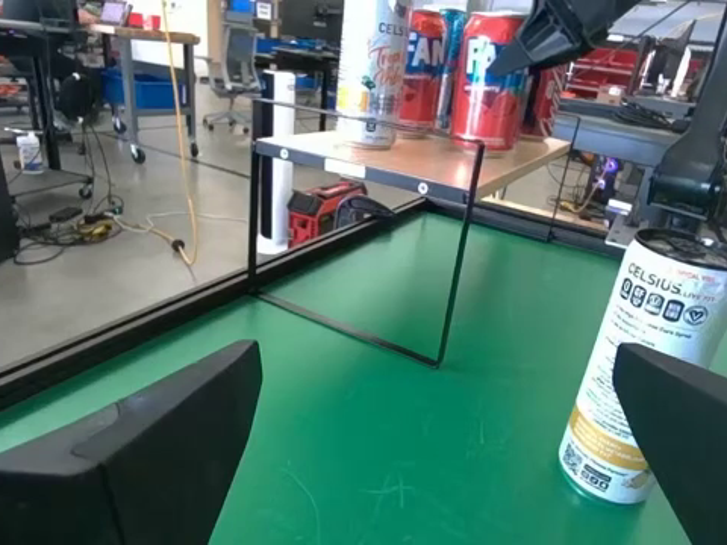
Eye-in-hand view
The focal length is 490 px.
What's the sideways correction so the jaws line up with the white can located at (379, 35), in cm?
left by 2.4
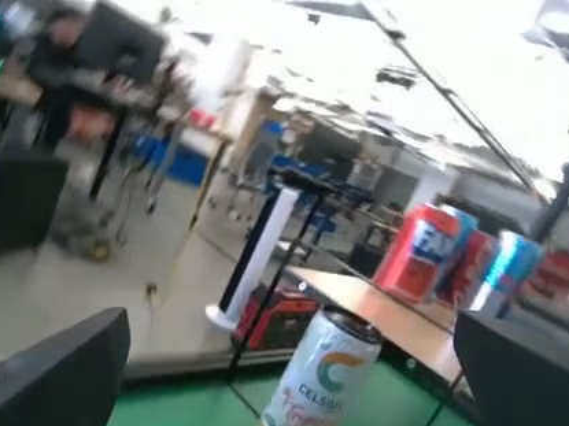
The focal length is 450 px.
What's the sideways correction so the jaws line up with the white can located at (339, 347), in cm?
right by 5.2
